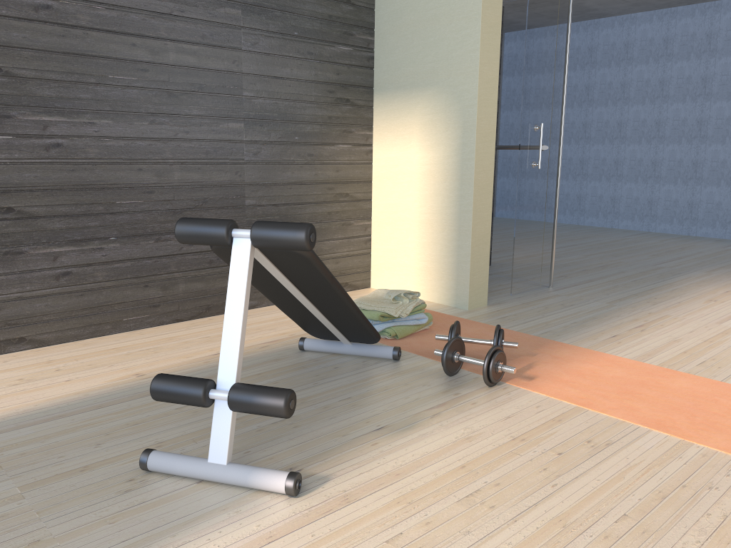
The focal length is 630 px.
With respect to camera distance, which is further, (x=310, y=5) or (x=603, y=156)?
(x=603, y=156)

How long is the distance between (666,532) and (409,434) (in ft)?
2.75

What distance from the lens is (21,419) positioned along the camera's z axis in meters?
2.25

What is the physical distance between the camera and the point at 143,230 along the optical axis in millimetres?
3347

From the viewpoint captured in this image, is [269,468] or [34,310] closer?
[269,468]

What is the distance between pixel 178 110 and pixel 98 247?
0.84 meters

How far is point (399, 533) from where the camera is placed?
161 cm

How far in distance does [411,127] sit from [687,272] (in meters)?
2.87

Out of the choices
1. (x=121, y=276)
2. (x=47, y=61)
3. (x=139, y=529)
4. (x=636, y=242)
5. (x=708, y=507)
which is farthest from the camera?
(x=636, y=242)

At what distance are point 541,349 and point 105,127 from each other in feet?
7.97

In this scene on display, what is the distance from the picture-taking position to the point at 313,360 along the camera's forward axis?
9.65ft

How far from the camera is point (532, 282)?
4463mm

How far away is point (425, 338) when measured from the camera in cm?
331

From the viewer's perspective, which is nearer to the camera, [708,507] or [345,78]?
[708,507]

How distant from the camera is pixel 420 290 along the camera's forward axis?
4221mm

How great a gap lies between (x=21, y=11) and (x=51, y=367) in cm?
159

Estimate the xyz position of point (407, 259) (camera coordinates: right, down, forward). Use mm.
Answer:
(282, -99, 4271)

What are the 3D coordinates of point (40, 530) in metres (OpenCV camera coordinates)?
(-0.82, 0.65, 1.60)

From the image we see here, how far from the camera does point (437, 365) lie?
2.90m

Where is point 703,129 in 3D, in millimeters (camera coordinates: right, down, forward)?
(4094, -1751, 7668)

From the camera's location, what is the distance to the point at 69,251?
10.2 ft

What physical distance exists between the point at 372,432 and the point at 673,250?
5.50m

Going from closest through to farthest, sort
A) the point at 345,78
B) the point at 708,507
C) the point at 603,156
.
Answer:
1. the point at 708,507
2. the point at 345,78
3. the point at 603,156
